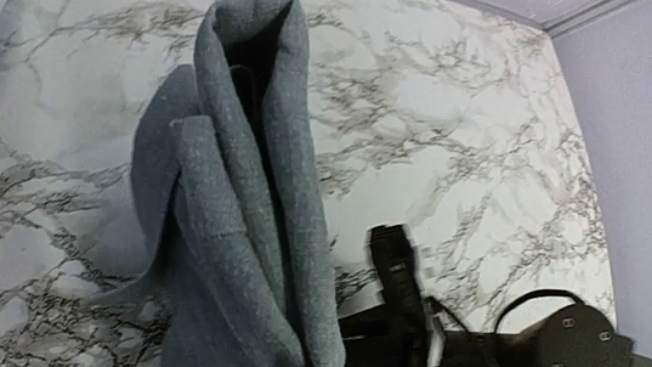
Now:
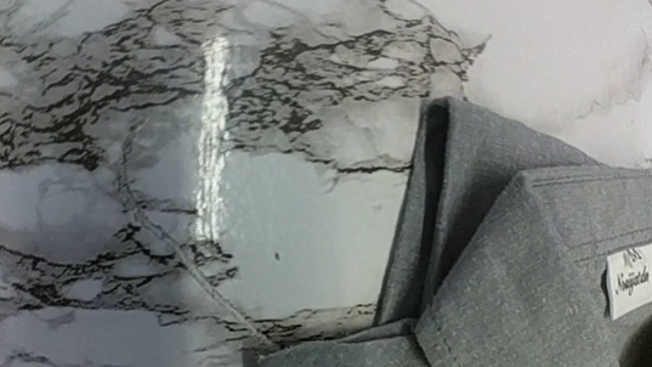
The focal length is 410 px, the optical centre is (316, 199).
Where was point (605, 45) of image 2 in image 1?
[403, 200]
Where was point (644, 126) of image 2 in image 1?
[439, 227]
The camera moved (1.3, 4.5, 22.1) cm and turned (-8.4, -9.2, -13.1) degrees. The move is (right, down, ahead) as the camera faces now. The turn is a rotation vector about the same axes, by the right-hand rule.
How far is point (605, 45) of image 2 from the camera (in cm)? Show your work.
Same point in image 1: (403, 200)
Lens distortion: too large to triangulate
Depth by eye ≈ 15.3 cm
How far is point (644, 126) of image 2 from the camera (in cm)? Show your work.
Same point in image 1: (439, 227)
Lens distortion: too large to triangulate
Depth by eye ≈ 16.9 cm
